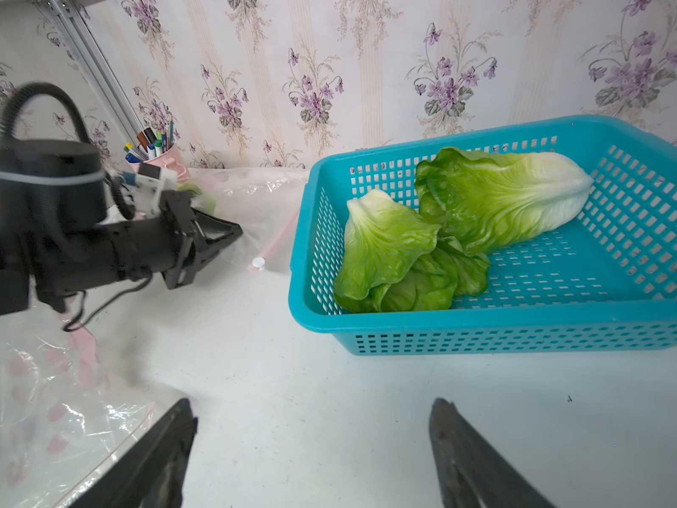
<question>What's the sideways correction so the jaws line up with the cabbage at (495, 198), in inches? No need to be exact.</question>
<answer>8 in right</answer>
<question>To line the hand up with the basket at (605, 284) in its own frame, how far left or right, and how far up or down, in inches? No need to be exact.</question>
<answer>12 in right and 3 in down</answer>
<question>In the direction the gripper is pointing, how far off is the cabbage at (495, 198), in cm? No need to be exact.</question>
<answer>~24 cm</answer>
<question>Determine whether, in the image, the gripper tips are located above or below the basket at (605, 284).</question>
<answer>below</answer>
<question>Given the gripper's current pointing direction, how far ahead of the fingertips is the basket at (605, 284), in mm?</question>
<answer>~187 mm</answer>
